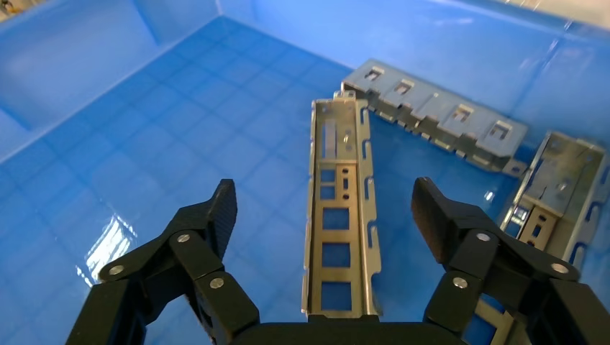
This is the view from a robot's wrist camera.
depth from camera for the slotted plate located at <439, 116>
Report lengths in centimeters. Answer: 19.1 centimeters, roughly.
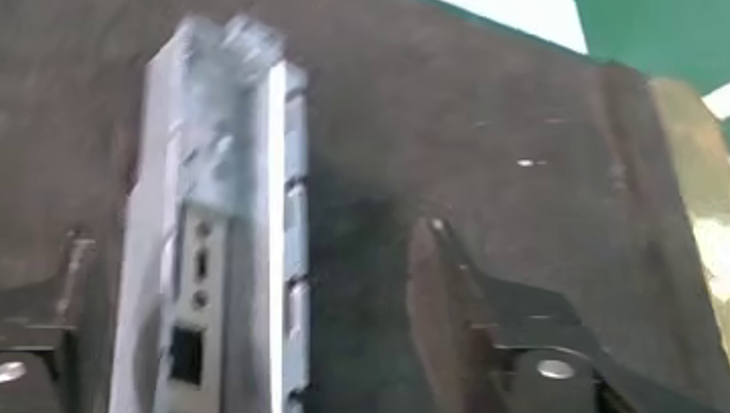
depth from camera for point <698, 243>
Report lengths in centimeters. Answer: 33.4 centimeters, roughly.
